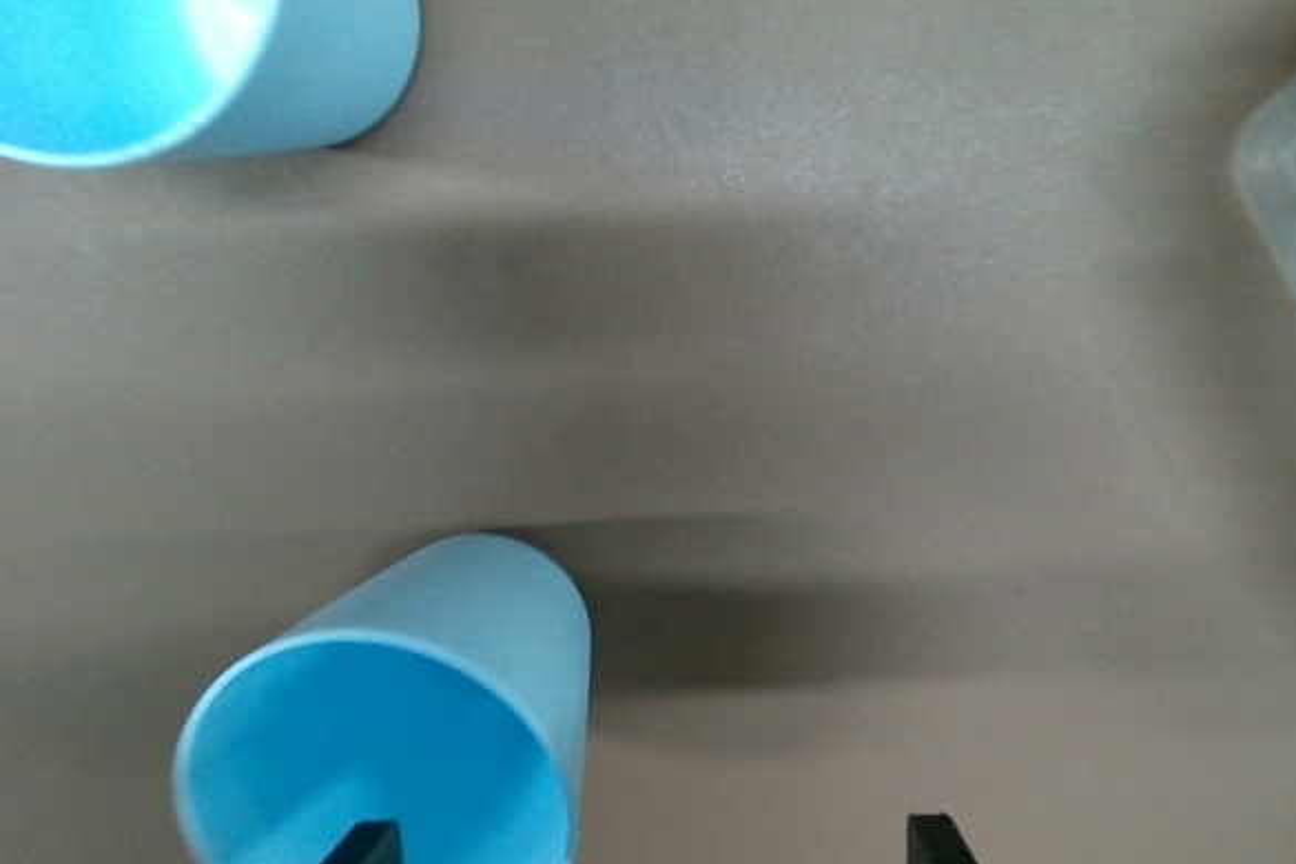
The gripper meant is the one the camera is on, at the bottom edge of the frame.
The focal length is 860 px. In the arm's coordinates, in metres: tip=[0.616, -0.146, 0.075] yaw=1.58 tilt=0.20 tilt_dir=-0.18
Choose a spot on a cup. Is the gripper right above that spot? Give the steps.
Cup: pixel (422, 705)
Going straight down, the gripper lands at: (684, 638)
Error right in the image: about -0.072 m
Error up in the image: about -0.015 m
Image right, in the arm's axes = (cos(yaw), sin(yaw)) = (cos(1.58), sin(1.58)) = (-0.009, 1.000)
Image up, in the arm's axes = (-sin(yaw), cos(yaw)) = (-1.000, -0.009)
Move = error right * image right + error up * image up = -0.072 * (-0.009, 1.000) + (-0.015) * (-1.000, -0.009) = (0.016, -0.072) m
New position = tip + move = (0.616, -0.146) + (0.016, -0.072) = (0.632, -0.218) m
Length of the move = sqrt(0.016^2 + (-0.072)^2) = 0.074 m
Lined up (within 0.02 m)? 0.074 >= 0.02, so no
